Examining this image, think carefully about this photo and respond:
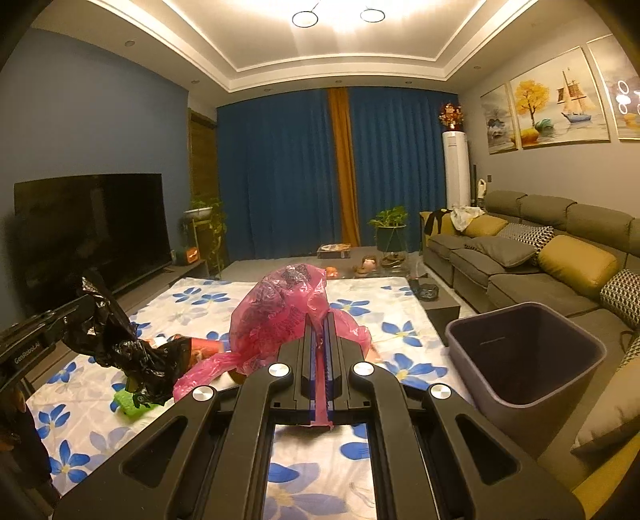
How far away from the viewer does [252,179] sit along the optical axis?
10.920 feet

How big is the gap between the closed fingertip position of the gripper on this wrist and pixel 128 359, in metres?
0.184

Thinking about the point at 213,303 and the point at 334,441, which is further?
the point at 213,303

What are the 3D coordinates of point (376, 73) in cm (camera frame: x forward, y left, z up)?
(241.4, -73.5, 240.4)

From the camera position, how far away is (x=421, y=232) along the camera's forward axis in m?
2.892

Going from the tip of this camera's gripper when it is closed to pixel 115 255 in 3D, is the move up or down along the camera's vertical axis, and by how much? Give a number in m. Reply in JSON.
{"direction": "up", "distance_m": 0.086}

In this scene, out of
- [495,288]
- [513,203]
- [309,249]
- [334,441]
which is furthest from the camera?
[309,249]

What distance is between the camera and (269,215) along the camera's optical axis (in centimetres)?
345.8

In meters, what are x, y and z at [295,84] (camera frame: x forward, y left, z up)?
(2.668, 0.311, 2.363)

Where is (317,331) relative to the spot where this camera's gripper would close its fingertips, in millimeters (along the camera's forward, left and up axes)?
(-19, 2, 5)

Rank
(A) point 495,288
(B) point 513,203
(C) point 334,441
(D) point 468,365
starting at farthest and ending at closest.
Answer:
(B) point 513,203 > (A) point 495,288 > (D) point 468,365 > (C) point 334,441

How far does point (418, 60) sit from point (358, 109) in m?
1.148

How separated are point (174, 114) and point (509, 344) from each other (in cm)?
316.1

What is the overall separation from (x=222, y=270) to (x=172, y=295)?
253.4 centimetres

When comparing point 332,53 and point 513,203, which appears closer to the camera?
point 513,203

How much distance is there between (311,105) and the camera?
2.984 metres

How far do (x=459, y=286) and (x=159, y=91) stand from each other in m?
3.439

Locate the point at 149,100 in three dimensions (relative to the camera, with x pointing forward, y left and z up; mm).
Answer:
(1585, 1643, 1570)

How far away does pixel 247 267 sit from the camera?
129.09 inches

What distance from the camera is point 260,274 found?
297.4 centimetres

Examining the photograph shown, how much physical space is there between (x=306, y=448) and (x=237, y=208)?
11.735 feet

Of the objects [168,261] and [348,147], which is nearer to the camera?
[168,261]

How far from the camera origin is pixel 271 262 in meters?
3.422

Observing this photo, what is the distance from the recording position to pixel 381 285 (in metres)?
0.680

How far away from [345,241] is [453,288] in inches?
71.34

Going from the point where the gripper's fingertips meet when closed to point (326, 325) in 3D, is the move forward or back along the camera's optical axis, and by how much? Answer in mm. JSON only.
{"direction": "back", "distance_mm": 19}

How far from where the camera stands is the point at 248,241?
3579mm
